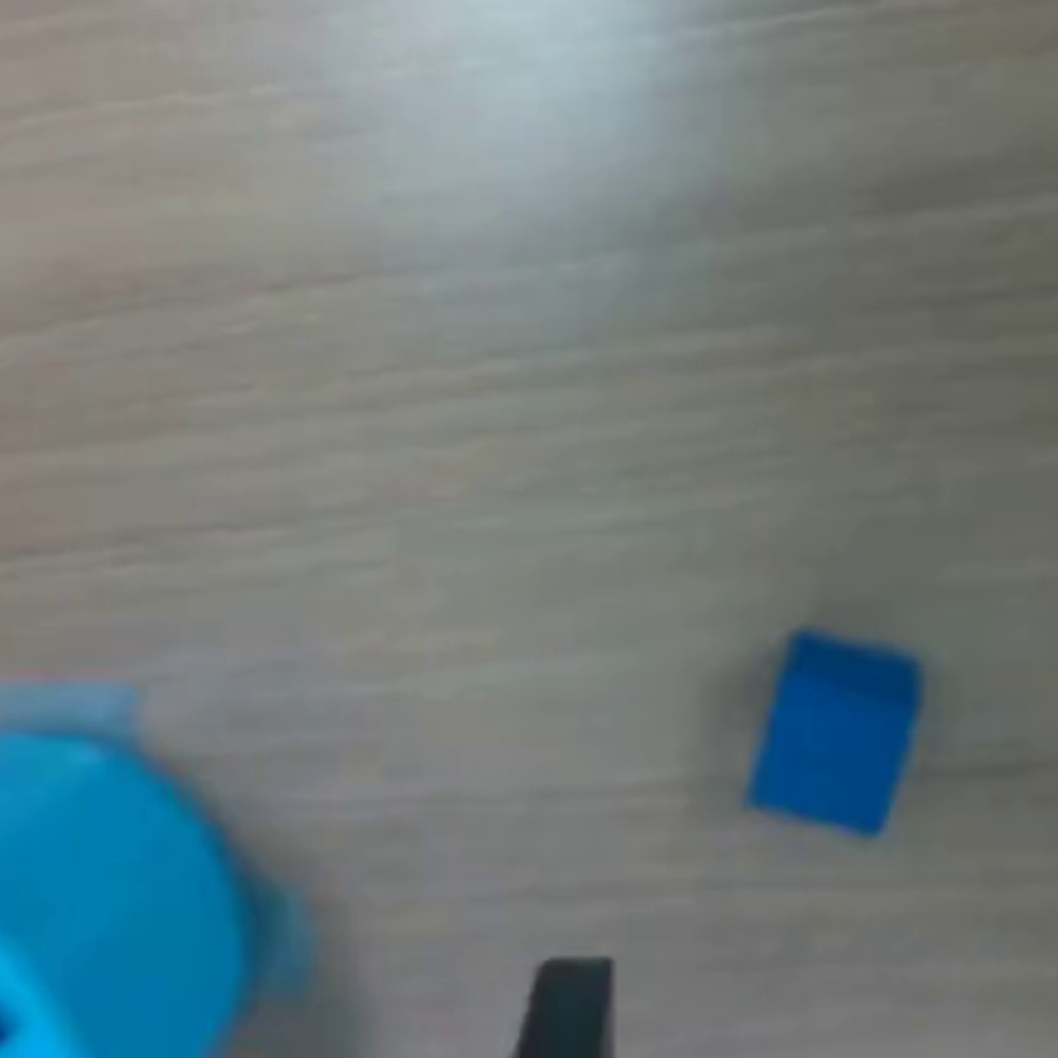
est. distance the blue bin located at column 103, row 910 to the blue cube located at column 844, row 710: 0.133 metres
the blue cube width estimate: 0.025 metres
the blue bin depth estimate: 0.261 metres
